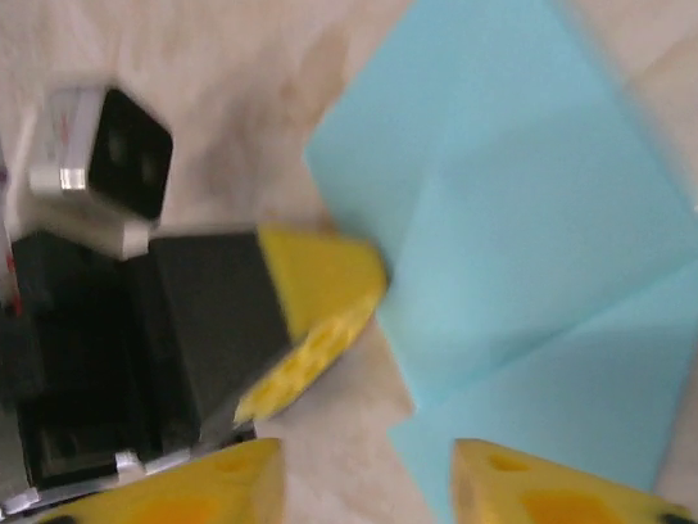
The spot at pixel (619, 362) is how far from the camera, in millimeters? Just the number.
116
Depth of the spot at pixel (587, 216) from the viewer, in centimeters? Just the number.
11.7
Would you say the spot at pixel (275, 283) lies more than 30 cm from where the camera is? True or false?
False.
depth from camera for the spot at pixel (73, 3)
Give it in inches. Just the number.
13.5
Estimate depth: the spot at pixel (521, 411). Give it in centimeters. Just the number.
13.6
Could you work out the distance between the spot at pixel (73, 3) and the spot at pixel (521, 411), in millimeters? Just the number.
376
